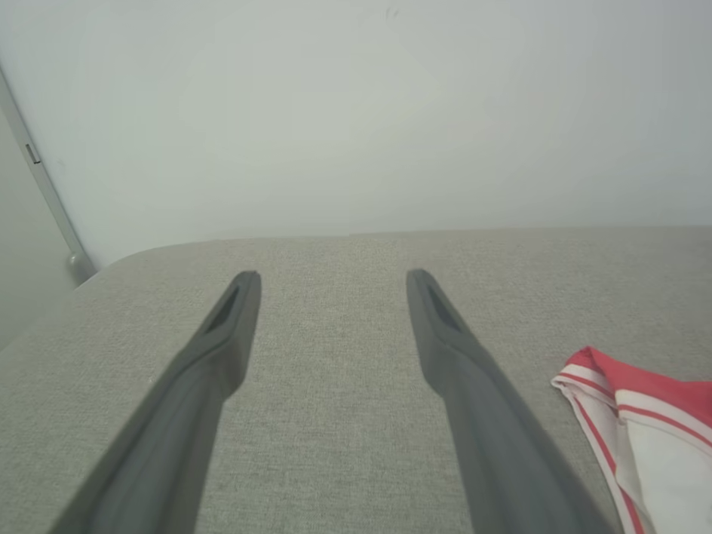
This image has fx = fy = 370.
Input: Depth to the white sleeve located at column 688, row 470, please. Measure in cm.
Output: 17.5 centimetres
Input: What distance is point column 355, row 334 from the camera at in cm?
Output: 30.0 centimetres
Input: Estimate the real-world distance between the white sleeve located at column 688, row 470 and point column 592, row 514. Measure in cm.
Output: 19.1 centimetres
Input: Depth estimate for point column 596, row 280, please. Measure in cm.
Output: 33.9 centimetres
